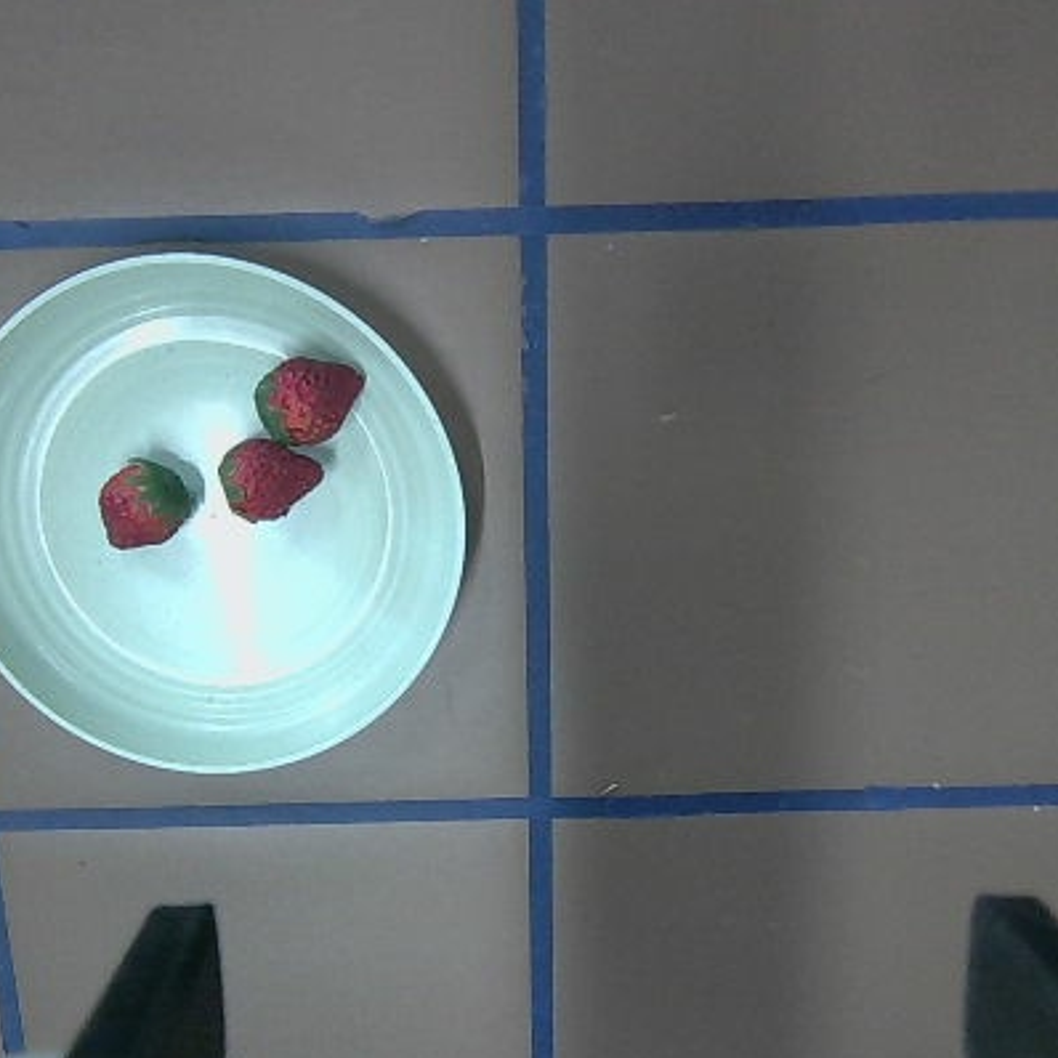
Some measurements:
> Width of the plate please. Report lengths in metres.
0.200 meters
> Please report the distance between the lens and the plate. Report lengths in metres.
0.502 meters
